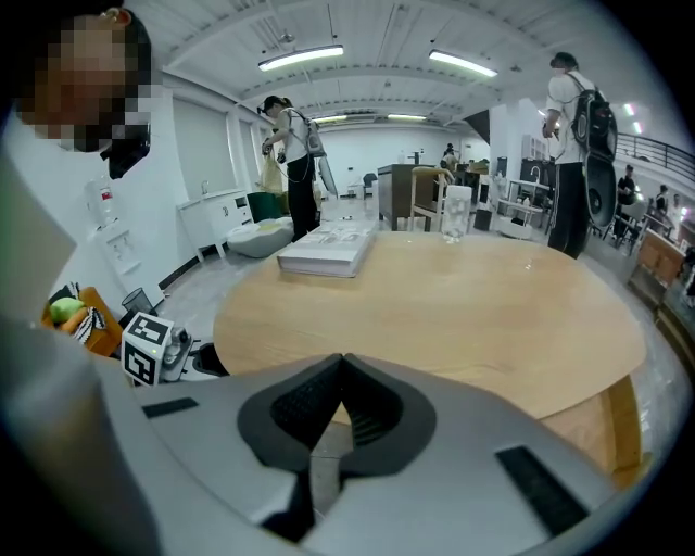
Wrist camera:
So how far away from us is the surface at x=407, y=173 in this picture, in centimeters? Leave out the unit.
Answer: 144.6
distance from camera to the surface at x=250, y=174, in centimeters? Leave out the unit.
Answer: 321.9
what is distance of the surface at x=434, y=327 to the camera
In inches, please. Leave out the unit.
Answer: 7.4
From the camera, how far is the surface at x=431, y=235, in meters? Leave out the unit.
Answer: 0.463
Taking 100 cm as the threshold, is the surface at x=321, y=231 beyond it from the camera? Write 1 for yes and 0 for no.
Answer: 0
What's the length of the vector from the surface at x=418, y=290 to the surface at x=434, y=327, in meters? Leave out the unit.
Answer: 0.077
